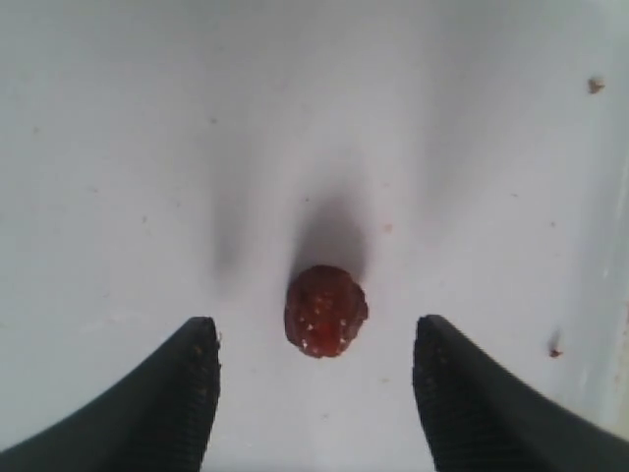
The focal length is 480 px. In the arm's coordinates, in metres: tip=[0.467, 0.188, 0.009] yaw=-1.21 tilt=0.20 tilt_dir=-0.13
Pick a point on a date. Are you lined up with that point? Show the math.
Date: pixel (324, 310)
Where the gripper would land: (317, 346)
Gap right in the image: about 0.001 m
Gap up in the image: about 0.009 m
Image right, in the arm's axes = (cos(yaw), sin(yaw)) = (cos(-1.21), sin(-1.21)) = (0.353, -0.936)
Image up, in the arm's axes = (-sin(yaw), cos(yaw)) = (0.936, 0.353)
Move = gap right * image right + gap up * image up = 0.001 * (0.353, -0.936) + 0.009 * (0.936, 0.353) = (0.009, 0.002) m
Target = tip + move = (0.467, 0.188) + (0.009, 0.002) = (0.476, 0.190) m
Length of the move = sqrt(0.009^2 + 0.002^2) = 0.009 m
Lined up (within 0.02 m)? 0.009 < 0.02, so yes
